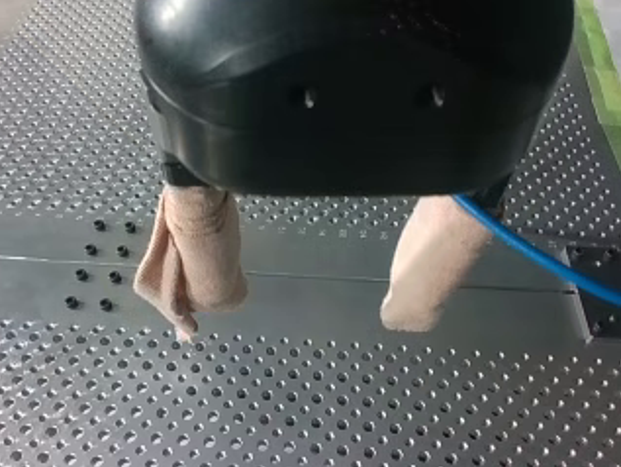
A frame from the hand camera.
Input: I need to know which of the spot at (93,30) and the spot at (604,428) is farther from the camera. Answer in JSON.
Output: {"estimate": "spot at (93,30)"}
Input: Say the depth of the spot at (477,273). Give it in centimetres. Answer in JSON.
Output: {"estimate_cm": 55.5}
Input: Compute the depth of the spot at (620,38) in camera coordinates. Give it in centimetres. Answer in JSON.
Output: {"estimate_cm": 82.5}
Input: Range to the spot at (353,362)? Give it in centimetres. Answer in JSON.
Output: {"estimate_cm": 48.9}
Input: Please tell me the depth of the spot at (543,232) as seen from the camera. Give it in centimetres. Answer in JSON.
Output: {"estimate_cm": 59.1}
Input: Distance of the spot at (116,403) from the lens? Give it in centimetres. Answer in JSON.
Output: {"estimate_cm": 45.6}
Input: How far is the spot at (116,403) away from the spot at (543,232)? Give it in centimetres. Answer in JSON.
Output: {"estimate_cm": 42.2}
